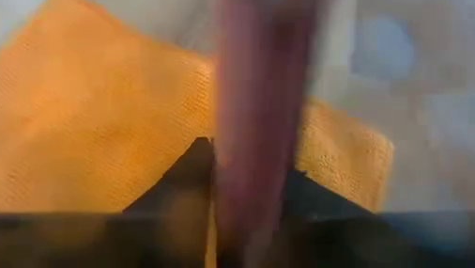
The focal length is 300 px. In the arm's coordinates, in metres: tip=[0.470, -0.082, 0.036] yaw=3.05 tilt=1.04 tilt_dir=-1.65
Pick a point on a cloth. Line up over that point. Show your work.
Cloth: at (58, 133)
Going straight down, the gripper lands at: (224, 191)
Error right in the image ≈ -0.080 m
Error up in the image ≈ 0.028 m
Image right, in the arm's axes = (cos(yaw), sin(yaw)) = (cos(3.05), sin(3.05)) = (-0.996, 0.091)
Image up, in the arm's axes = (-sin(yaw), cos(yaw)) = (-0.091, -0.996)
Move = error right * image right + error up * image up = -0.080 * (-0.996, 0.091) + 0.028 * (-0.091, -0.996) = (0.077, -0.035) m
Target = tip + move = (0.470, -0.082) + (0.077, -0.035) = (0.547, -0.117) m
Length of the move = sqrt(0.077^2 + (-0.035)^2) = 0.085 m
Already lined up (within 0.02 m)? 0.085 >= 0.02, so no
